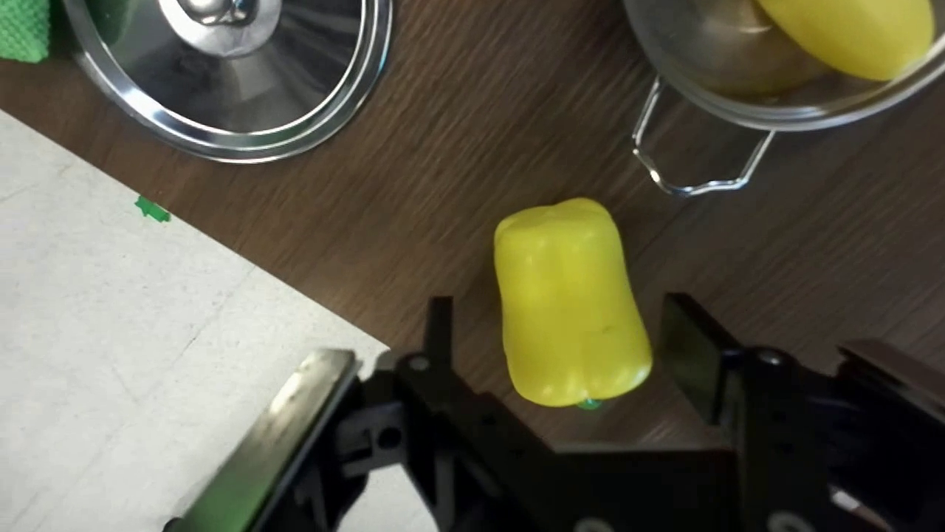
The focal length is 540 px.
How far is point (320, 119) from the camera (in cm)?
17.4
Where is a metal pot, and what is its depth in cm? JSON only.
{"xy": [730, 111], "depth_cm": 14.6}
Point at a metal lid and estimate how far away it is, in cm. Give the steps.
Location: (236, 140)
Endpoints: (93, 82), (376, 82)
Apparent size = 376 - 93 = 283 px
Physical size ≈ 8.8 cm
Distance from the camera = focal length × physical size / apparent size = 540 × 8.8 / 283 = 16.8 cm
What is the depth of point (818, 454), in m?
0.086
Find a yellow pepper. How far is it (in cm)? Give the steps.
Location: (571, 306)
Endpoints: (501, 321), (632, 292)
Apparent size = √((632 - 501)² + (321 - 292)²) = 134 px
Physical size ≈ 4.3 cm
Distance from the camera = focal length × physical size / apparent size = 540 × 4.3 / 134 = 17.3 cm
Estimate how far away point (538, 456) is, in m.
0.083
